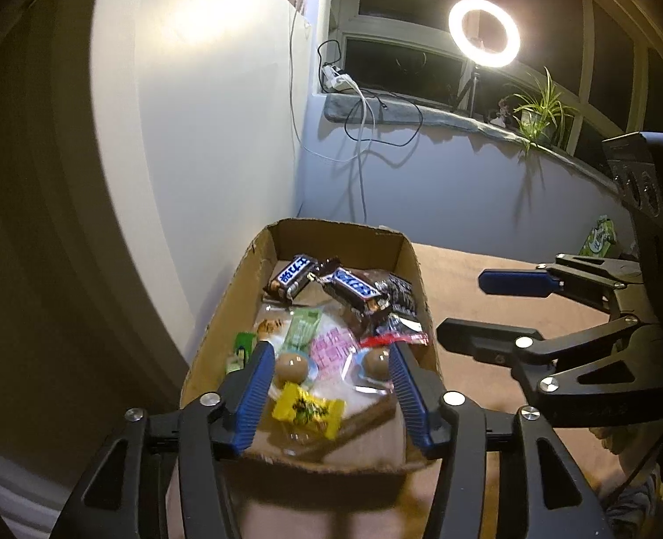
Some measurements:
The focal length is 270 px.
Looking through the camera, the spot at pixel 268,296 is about 12 in away.
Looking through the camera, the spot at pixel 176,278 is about 7 in away.
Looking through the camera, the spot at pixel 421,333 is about 8 in away.
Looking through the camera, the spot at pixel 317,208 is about 32 in away.
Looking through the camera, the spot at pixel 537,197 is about 27 in away.
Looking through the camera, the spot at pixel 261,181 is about 15 in away.
